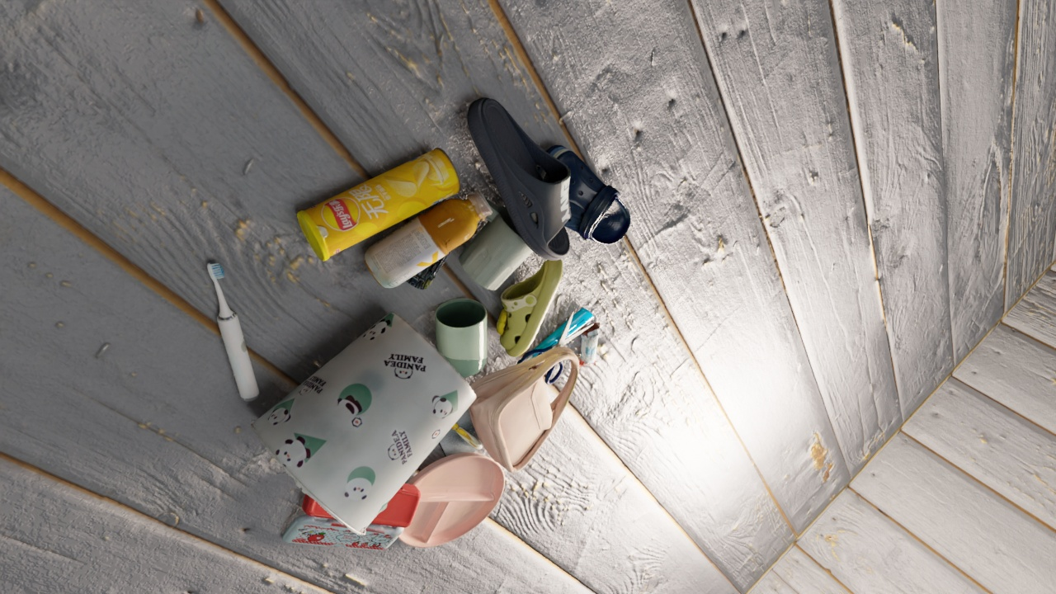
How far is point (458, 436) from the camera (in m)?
1.370
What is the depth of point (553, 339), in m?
1.388
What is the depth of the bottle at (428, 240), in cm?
106.8
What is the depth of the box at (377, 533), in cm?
128.1
